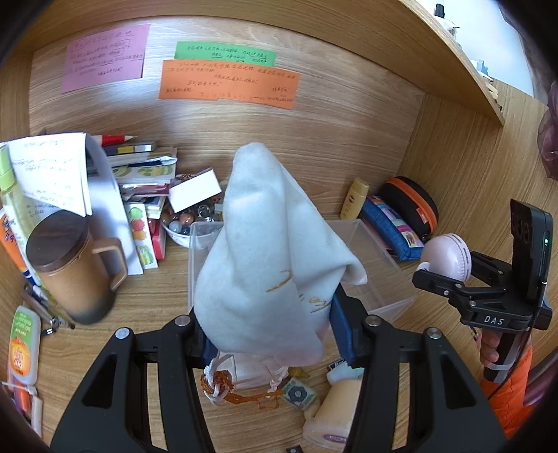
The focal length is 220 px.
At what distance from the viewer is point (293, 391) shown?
0.551 ft

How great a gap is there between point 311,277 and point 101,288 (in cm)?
23.9

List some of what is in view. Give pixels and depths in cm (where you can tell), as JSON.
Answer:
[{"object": "clear plastic box", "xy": [380, 265]}, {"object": "cream tube", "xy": [335, 411]}, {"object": "pale cloth pouch", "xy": [272, 251], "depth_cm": 6.8}, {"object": "wooden desk", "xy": [167, 289], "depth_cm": 24.8}, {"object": "brown lidded mug", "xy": [75, 268]}, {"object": "small patterned packet", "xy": [300, 393], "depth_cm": 16.7}]

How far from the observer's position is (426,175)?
397 mm

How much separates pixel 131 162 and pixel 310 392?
0.327 metres

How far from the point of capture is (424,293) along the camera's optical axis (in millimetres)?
328

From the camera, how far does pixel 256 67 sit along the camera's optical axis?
0.249m

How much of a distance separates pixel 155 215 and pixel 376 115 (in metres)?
0.429

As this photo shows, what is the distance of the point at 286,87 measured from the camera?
28.6 cm

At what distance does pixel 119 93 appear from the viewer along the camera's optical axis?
0.196 m

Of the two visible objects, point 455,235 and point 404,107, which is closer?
point 455,235

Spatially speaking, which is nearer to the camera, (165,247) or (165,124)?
(165,124)

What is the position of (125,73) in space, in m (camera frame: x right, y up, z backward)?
(-0.214, 0.212, -0.180)

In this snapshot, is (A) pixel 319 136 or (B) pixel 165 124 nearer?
(B) pixel 165 124

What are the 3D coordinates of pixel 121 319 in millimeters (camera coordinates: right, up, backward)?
(-194, -115, -191)

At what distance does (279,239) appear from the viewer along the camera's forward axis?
0.069m

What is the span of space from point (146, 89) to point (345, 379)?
1.414 feet

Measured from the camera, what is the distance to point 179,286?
257mm
